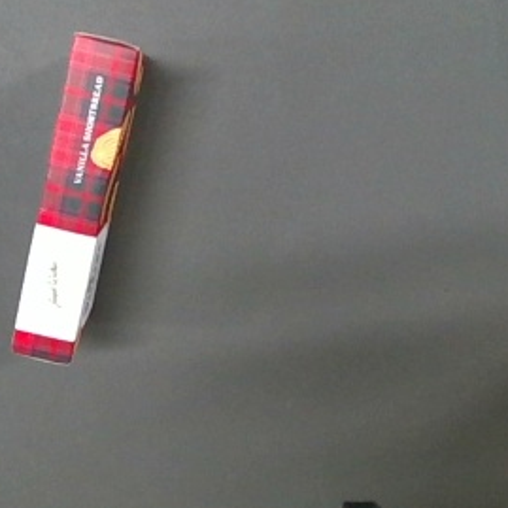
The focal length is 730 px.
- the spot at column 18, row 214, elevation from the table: 0.0 cm
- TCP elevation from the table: 41.7 cm
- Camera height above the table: 56.3 cm
